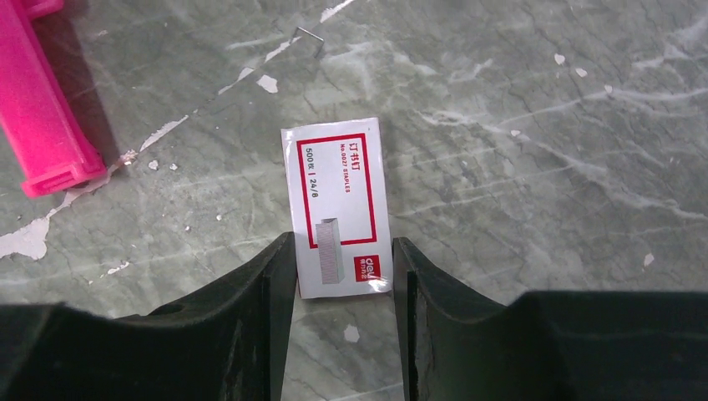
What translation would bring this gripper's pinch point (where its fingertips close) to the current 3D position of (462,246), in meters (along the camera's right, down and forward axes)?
(0.049, 0.002, 0.005)

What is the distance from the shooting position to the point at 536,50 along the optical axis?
149mm

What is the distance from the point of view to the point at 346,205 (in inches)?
5.72

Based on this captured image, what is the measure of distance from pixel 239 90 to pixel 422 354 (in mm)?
124

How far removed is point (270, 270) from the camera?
10.7 centimetres

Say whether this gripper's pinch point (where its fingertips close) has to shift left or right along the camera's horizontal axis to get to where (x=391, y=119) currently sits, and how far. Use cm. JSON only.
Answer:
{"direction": "right", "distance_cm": 1.9}

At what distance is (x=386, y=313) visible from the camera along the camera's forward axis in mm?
156

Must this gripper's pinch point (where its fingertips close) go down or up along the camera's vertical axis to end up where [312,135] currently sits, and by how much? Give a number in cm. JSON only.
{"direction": "up", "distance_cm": 4.4}

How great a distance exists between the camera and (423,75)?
5.92 inches

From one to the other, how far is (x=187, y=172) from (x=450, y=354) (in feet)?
0.440

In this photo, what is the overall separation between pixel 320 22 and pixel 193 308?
122 mm

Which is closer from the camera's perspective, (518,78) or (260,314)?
(260,314)

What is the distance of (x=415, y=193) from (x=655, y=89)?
10.9 cm

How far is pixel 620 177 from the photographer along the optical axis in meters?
0.152

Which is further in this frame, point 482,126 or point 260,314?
point 482,126

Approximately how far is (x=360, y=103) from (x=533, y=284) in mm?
107

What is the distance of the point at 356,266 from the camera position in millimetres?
147

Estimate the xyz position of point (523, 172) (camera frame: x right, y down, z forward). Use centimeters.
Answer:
(6.8, -1.1, 15.2)

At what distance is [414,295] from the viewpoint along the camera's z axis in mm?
96

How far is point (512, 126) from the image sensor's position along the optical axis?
0.151m

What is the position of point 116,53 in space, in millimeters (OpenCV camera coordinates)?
(-103, -62, 152)

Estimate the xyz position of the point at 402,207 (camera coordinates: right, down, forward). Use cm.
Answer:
(1.8, 0.4, 15.3)

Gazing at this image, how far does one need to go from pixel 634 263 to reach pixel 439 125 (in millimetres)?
103

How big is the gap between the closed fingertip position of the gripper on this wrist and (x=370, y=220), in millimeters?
14
